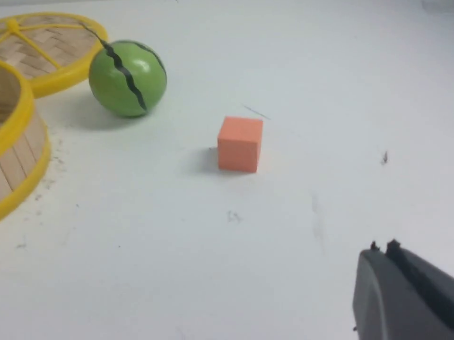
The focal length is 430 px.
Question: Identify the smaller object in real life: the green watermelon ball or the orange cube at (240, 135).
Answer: the orange cube

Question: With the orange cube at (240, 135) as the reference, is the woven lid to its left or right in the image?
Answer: left

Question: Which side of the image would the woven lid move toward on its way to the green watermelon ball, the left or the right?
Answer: right

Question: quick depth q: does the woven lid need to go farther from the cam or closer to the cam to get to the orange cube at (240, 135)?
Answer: closer

